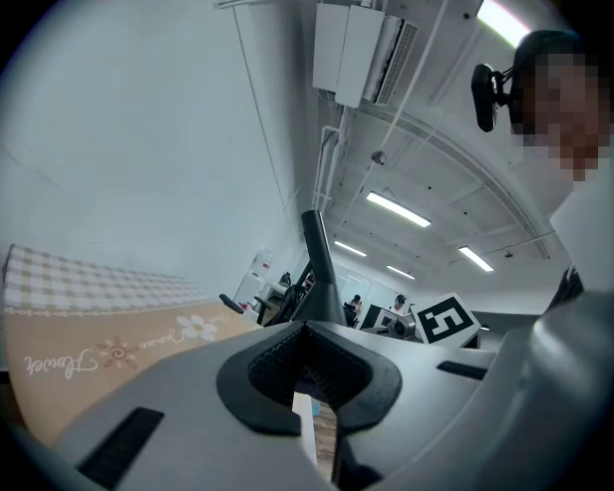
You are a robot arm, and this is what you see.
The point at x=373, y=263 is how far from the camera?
17.7 ft
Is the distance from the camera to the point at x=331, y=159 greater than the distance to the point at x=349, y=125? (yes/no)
Yes
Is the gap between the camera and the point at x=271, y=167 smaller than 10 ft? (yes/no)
Yes
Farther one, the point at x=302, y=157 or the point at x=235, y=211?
The point at x=302, y=157
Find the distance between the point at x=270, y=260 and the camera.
7.8 ft
